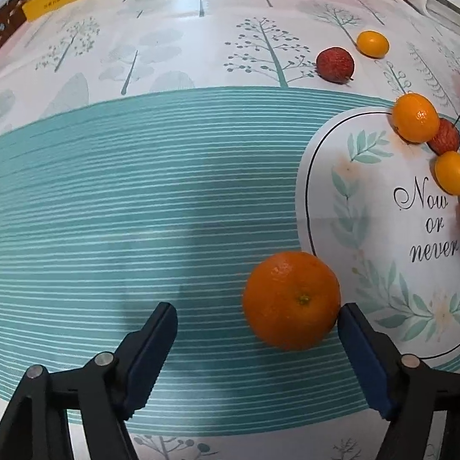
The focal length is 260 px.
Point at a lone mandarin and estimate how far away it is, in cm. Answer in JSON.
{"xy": [291, 299], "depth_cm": 10.3}
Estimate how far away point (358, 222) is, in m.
0.153
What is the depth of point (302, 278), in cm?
10.6
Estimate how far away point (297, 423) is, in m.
0.118
